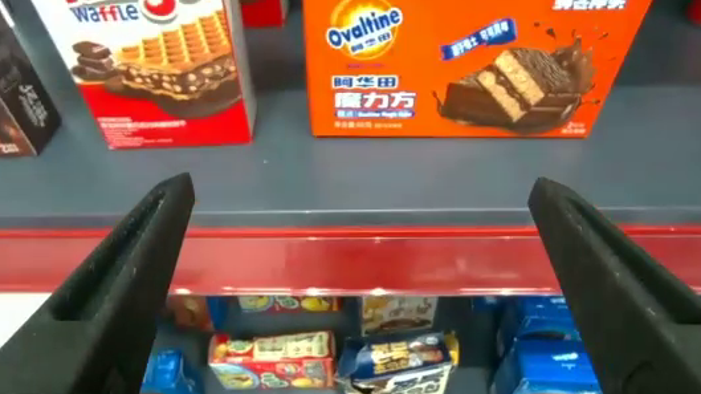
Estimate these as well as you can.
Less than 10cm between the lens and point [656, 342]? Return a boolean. True
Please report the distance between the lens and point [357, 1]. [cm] Around 20.7cm.
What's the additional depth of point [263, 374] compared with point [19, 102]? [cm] Around 22.9cm.
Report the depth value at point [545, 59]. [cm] Around 22.9cm.
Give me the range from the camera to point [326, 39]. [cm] Around 21.8cm.
